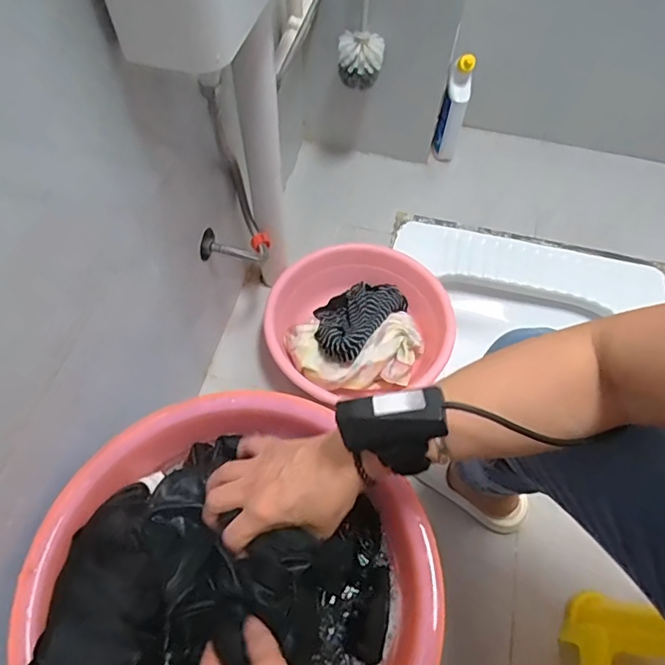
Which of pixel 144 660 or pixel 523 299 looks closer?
pixel 144 660

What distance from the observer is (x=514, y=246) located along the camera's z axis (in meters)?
1.041

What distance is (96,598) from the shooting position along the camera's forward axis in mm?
422

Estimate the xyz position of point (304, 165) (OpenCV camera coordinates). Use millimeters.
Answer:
(-64, -381, 1200)

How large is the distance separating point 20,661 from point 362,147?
104.2 cm

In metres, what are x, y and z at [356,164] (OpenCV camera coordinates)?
(0.055, -0.381, 1.191)

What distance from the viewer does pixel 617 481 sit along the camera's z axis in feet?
1.303

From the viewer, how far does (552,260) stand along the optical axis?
40.24 inches

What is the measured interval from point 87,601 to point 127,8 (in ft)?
1.566

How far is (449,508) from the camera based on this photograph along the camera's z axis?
771 millimetres

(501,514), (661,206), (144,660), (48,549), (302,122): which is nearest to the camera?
(144,660)

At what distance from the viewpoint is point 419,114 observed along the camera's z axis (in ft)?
3.672

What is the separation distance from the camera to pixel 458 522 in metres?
0.766

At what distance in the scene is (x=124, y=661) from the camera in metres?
0.403

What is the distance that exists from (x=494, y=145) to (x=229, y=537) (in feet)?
3.591

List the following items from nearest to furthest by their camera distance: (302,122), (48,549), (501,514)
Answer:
1. (48,549)
2. (501,514)
3. (302,122)

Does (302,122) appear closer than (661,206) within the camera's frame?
Yes

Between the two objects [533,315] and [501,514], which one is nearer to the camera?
[501,514]

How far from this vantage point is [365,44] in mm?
903

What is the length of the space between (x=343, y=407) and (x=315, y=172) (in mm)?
963

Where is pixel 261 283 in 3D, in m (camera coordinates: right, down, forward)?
(-0.133, -0.092, 0.979)

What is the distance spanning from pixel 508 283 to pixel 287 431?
63.4cm

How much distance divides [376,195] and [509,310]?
1.423 ft
